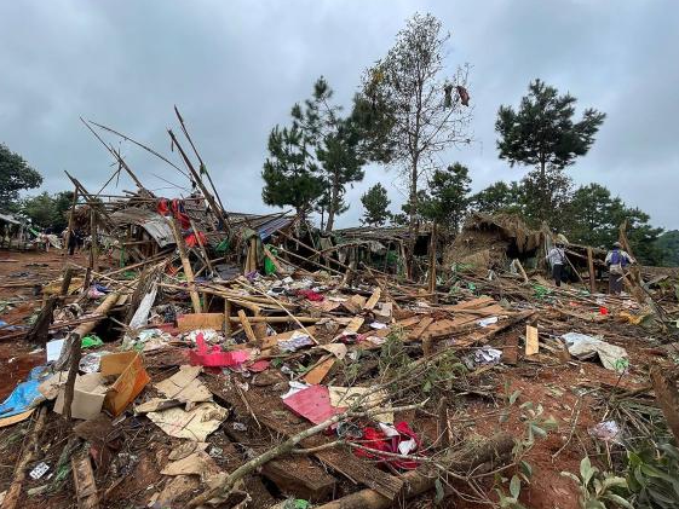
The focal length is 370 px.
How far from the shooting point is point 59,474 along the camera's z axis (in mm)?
2718

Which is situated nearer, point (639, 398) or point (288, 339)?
point (639, 398)

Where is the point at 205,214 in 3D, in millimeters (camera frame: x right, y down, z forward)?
(-4049, -1209, 11243)

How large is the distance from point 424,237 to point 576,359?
489 inches

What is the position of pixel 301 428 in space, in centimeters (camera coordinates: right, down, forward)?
(-32, 150, 322)

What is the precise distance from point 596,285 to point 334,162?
50.0 ft

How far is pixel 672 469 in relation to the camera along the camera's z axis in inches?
90.0

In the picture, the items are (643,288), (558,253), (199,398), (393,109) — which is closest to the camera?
(643,288)

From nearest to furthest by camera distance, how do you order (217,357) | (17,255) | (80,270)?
(217,357)
(80,270)
(17,255)

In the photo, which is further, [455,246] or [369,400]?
[455,246]

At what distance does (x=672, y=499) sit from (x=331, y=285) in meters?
6.70

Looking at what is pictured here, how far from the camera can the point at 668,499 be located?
2.15 m

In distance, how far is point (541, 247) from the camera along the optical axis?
50.2 feet

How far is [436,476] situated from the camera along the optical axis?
253cm

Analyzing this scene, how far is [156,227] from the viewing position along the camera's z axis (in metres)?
10.4

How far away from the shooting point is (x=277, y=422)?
3.22 m

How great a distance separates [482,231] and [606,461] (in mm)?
13604

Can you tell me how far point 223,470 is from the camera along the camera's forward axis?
269 cm

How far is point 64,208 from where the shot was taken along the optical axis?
31.0 meters

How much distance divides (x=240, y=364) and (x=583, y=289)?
12962 mm

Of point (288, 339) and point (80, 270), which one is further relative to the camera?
point (80, 270)

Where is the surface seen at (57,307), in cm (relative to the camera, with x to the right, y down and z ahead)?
(-483, 91, 638)

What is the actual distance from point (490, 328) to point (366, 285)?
4113mm
